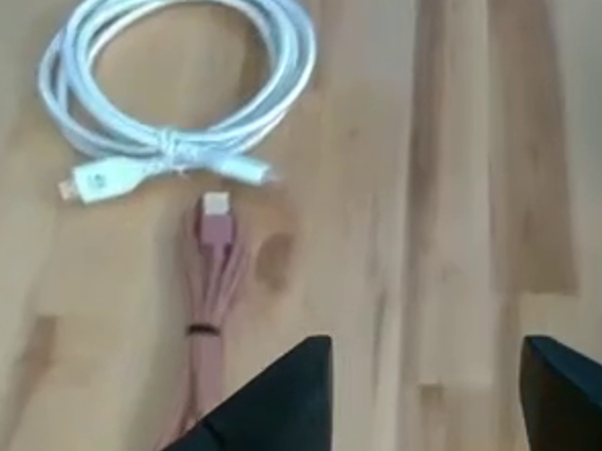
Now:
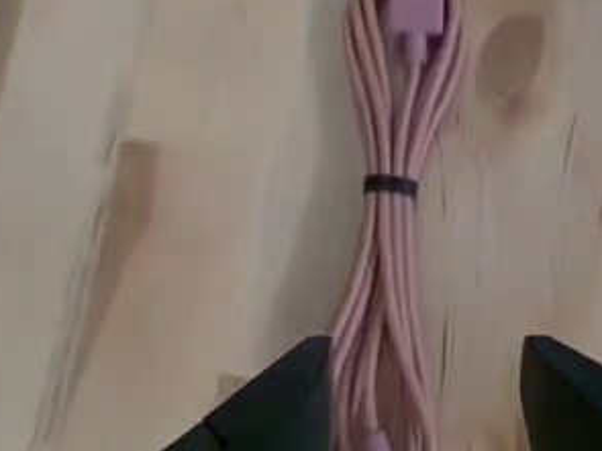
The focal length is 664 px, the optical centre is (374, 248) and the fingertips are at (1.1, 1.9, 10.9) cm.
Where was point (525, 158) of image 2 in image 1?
[282, 312]
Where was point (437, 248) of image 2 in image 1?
[232, 367]
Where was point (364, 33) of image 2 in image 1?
[186, 245]
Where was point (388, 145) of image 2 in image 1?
[201, 307]
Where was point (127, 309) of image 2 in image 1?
[33, 421]
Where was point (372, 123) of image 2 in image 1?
[191, 296]
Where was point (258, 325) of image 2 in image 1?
[121, 424]
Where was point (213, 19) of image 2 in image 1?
[95, 241]
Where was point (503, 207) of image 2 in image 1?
[270, 340]
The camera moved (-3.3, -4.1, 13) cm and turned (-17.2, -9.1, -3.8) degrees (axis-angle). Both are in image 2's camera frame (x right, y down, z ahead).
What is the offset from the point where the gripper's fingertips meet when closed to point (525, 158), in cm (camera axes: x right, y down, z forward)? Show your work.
Match in image 1: (282, 312)
Lens distortion: small
With the camera's turn undone = (282, 312) rotated by (17.2, 9.1, 3.8) degrees = (391, 108)
Disparity in x = 391 − 525 = -134 px
Pixels from centre = 391 − 374 = 17 px
Depth = (focal length × move right − pixels from centre × move ahead) / disparity = (664 × (-3.3) − 17 × 13) / (-134) = (-2191.2 − 221) / (-134) = -2412.2 / (-134) = 18.0 cm
Right of the camera = (x − centre x) × depth / focal length = (525 − 374) × 18.0 / 664 = 4.1 cm
Down from the camera = (y − centre y) × depth / focal length = (158 − 248) × 18.0 / 664 = -2.4 cm
Offset = (right, down, depth) − fingertips = (4.1, -2.4, 18.0) − (1.1, 1.9, 10.9) = (3.0, -4.3, 7.1) cm
Would closing now pinch that exact spot? no
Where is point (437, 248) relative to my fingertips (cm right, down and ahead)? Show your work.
Match in image 1: (232, 367)
Lens distortion: small
With the camera's turn undone = (232, 367) rotated by (17.2, 9.1, 3.8) degrees = (340, 159)
Disparity in x = 340 − 437 = -97 px
Pixels from centre = 340 − 374 = -34 px
Depth = (focal length × move right − pixels from centre × move ahead) / disparity = (664 × (-3.3) − (-34) × 13) / (-97) = (-2191.2 − (-442)) / (-97) = -1749.2 / (-97) = 18.0 cm
Right of the camera = (x − centre x) × depth / focal length = (437 − 374) × 18.0 / 664 = 1.7 cm
Down from the camera = (y − centre y) × depth / focal length = (248 − 248) × 18.0 / 664 = 0.0 cm
Offset = (right, down, depth) − fingertips = (1.7, 0.0, 18.0) − (1.1, 1.9, 10.9) = (0.6, -1.9, 7.1) cm
Would closing now pinch that exact spot? no
